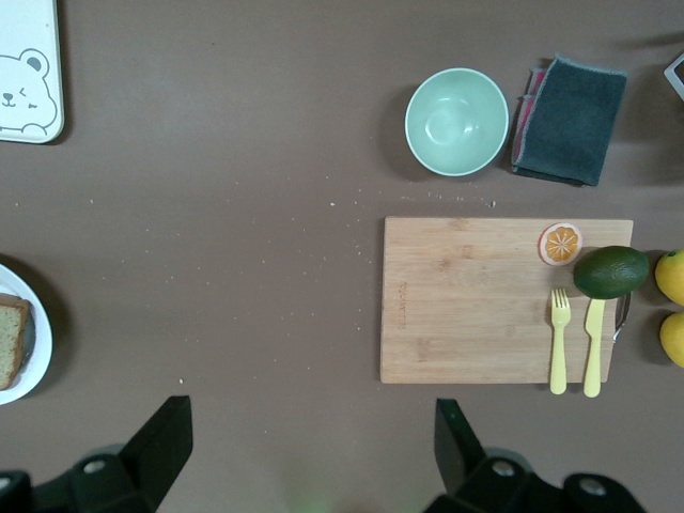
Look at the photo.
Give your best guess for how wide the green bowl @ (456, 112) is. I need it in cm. 11.8
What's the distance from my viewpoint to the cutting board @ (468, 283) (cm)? 55.8
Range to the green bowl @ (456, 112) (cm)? 51.0
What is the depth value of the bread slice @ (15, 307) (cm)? 54.1
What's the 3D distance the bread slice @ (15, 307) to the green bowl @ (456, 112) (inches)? 24.6
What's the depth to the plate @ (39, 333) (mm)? 559
